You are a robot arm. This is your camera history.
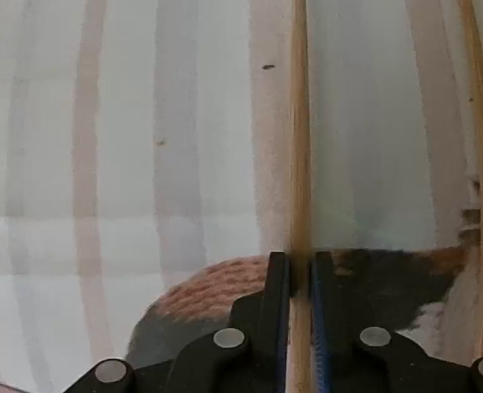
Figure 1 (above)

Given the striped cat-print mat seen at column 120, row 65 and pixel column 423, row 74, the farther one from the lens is the striped cat-print mat seen at column 120, row 65.
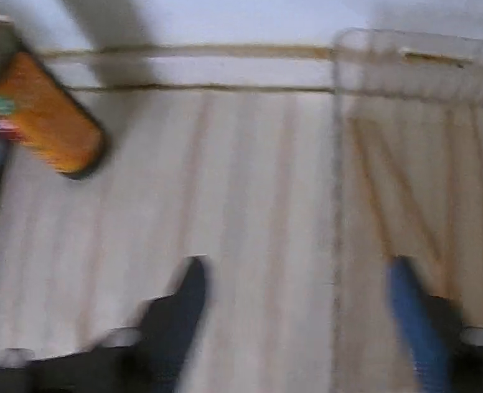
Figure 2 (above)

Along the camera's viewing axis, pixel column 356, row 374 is 0.259 m out.
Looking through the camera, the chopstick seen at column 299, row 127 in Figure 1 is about 0.132 m away.
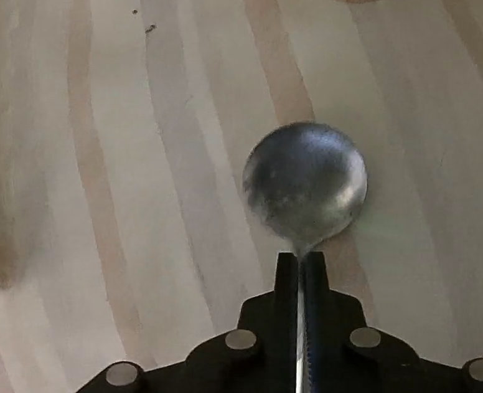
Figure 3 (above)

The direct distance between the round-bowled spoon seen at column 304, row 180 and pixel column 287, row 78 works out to 0.042 m.
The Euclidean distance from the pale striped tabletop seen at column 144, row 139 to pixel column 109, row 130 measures 0.018 m.
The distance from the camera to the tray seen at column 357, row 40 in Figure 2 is 0.271 m.
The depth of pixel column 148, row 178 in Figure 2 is 0.332 m.
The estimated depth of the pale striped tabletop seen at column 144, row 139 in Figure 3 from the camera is 0.147 m.
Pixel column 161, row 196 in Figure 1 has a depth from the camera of 0.142 m.
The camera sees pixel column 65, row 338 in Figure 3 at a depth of 0.147 m.
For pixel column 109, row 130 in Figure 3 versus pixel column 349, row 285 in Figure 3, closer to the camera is pixel column 349, row 285 in Figure 3.
